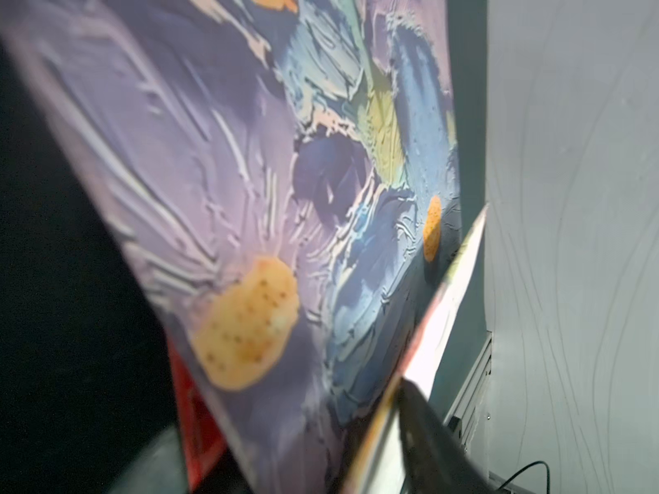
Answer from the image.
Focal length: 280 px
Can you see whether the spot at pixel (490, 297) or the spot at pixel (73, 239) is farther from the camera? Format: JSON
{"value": "spot at pixel (490, 297)"}
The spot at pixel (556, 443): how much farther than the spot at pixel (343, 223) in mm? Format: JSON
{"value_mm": 346}
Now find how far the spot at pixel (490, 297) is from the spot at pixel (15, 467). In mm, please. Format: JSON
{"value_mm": 546}
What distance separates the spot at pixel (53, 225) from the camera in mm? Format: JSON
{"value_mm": 69}
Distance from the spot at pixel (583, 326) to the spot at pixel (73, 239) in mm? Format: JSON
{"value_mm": 564}
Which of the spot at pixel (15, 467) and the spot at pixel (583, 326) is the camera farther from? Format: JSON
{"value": "spot at pixel (583, 326)"}
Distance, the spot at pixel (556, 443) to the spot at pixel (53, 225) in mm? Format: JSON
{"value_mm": 661}
